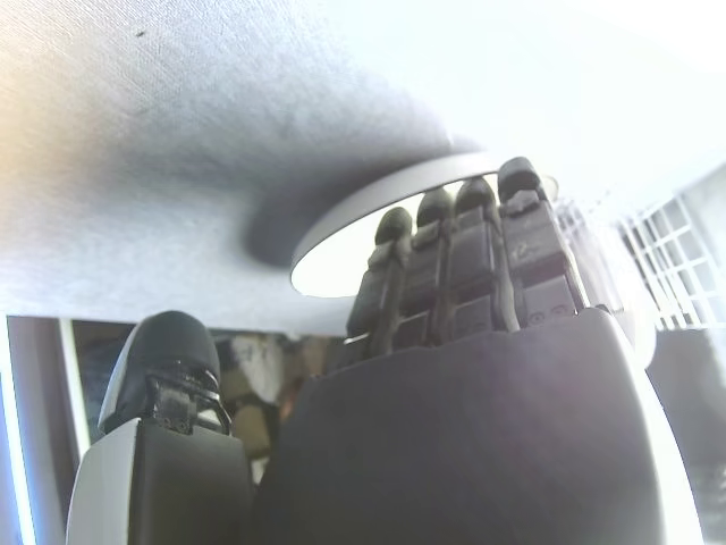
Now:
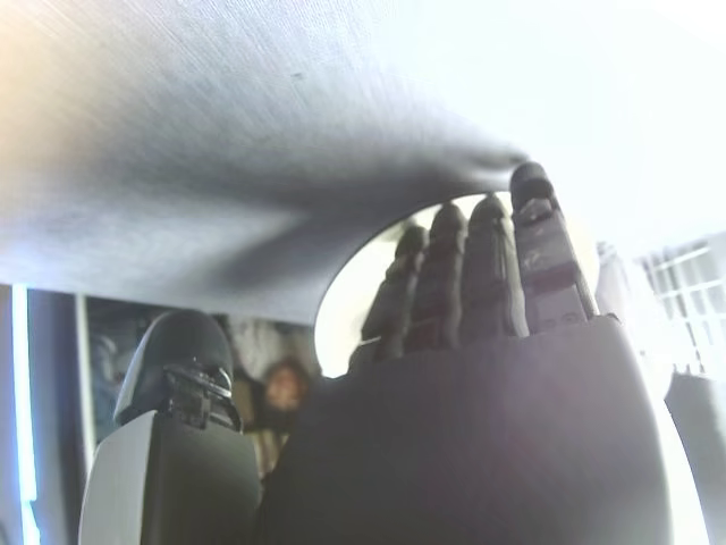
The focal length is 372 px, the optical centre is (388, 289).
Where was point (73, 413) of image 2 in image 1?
[67, 447]
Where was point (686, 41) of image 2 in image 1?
out of view
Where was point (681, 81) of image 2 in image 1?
out of view
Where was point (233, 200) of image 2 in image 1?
[148, 184]
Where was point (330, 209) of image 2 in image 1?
[256, 186]
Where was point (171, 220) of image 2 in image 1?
[95, 214]
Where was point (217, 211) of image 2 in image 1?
[137, 199]
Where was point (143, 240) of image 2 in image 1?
[76, 240]
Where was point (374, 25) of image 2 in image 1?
out of view
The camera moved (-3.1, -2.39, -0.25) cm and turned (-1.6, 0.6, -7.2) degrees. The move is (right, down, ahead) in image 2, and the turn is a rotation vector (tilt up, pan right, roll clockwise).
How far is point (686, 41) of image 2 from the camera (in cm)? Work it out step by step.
Match in image 1: out of view, so can't triangulate
Depth by eye ≈ 11.0 cm
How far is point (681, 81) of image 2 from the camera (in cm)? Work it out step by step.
Match in image 1: out of view, so can't triangulate
Depth by eye ≈ 13.0 cm
